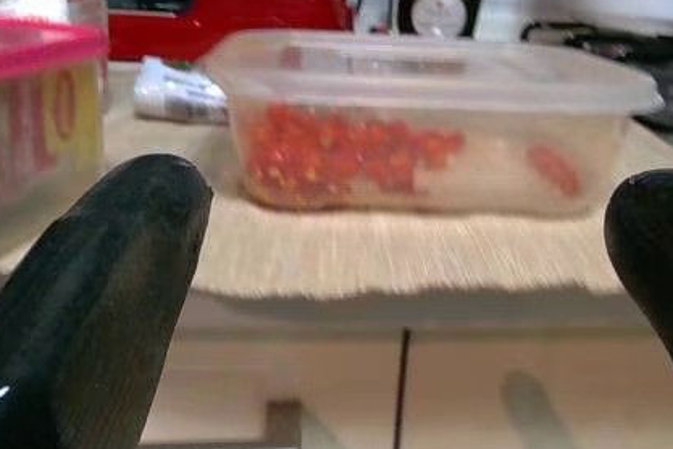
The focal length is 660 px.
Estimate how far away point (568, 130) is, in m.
0.261
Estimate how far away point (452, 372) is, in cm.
28.4
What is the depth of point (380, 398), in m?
0.284
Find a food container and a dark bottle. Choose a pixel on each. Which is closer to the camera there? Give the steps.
Food container: pixel (342, 120), depth ≈ 25.2 cm
Dark bottle: pixel (439, 0), depth ≈ 67.8 cm
Compare the depths: 25.2 < 67.8
Closer: food container
